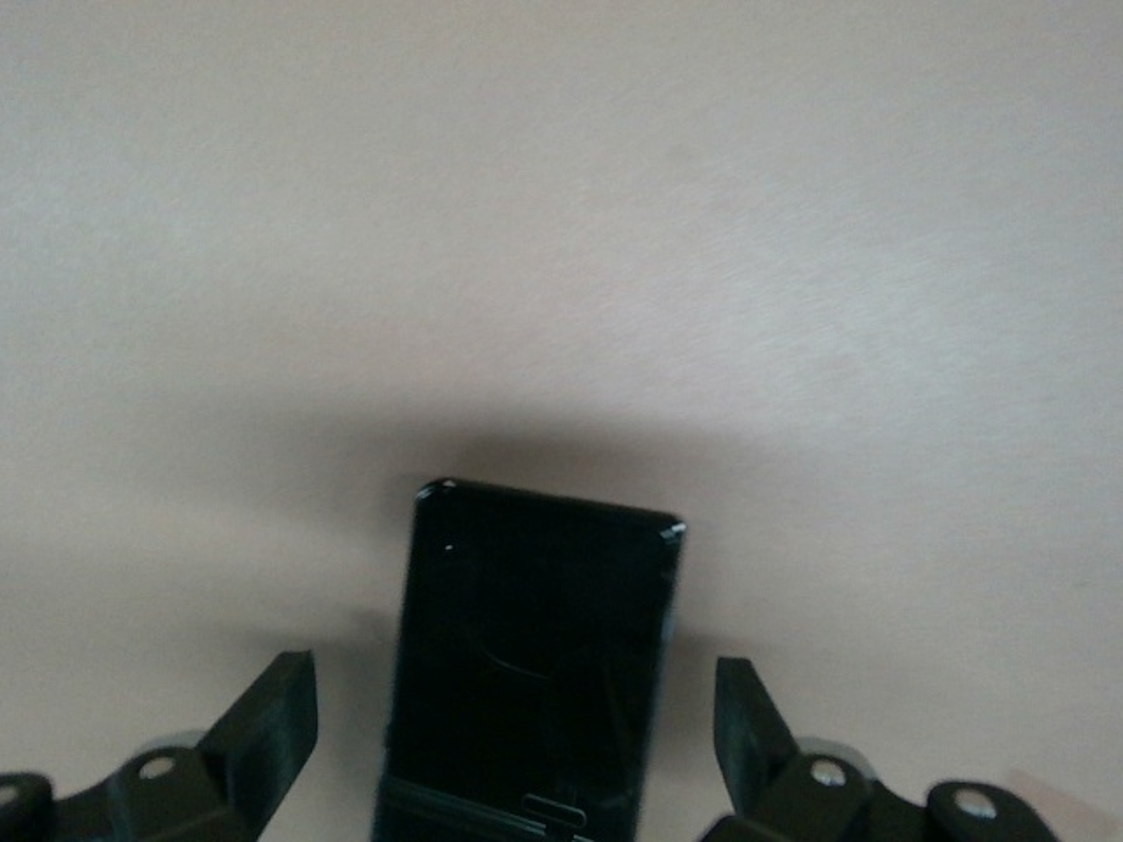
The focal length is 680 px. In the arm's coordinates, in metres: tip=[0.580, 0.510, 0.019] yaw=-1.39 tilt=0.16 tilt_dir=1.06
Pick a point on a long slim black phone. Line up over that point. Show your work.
Long slim black phone: pixel (529, 667)
Spot straight below the gripper: (531, 649)
Offset right in the picture ≈ -0.001 m
Offset up in the picture ≈ -0.005 m
Picture right, in the arm's axes = (cos(yaw), sin(yaw)) = (cos(-1.39), sin(-1.39)) = (0.180, -0.984)
Picture up, in the arm's axes = (-sin(yaw), cos(yaw)) = (0.984, 0.180)
Move = offset right * picture right + offset up * picture up = -0.001 * (0.180, -0.984) + (-0.005) * (0.984, 0.180) = (-0.005, 0.000) m
Target = tip + move = (0.580, 0.510) + (-0.005, 0.000) = (0.575, 0.510) m
Distance to move = sqrt((-0.005)^2 + 0.000^2) = 0.005 m
Already lined up (within 0.02 m)? 0.005 < 0.02, so yes
